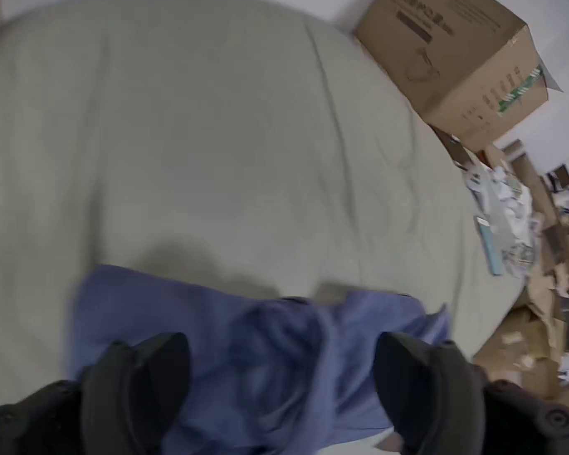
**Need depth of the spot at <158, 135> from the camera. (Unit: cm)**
Maybe 23.8 centimetres.

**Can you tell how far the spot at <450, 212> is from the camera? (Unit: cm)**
I'd estimate 43.5 centimetres.

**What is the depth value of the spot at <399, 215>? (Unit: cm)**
Looks like 34.2 centimetres.

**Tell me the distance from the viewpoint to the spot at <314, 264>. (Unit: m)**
Estimated at 0.248 metres.

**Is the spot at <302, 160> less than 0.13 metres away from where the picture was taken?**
nope

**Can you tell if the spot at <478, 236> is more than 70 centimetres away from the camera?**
nope

